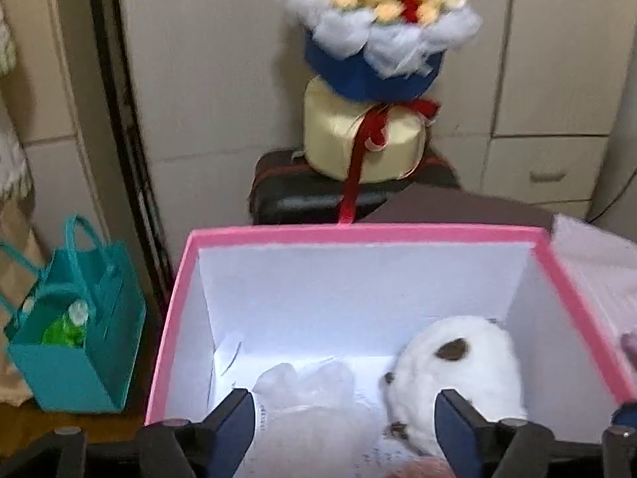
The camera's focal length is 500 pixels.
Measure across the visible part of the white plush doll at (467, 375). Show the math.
Actual span ≈ 7.9 cm
Edge pixels: (389, 412), (514, 354)
Apparent span = √((514 − 389)² + (412 − 354)²) = 138 px
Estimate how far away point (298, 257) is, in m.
0.281
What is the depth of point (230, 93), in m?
0.840
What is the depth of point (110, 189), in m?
1.077
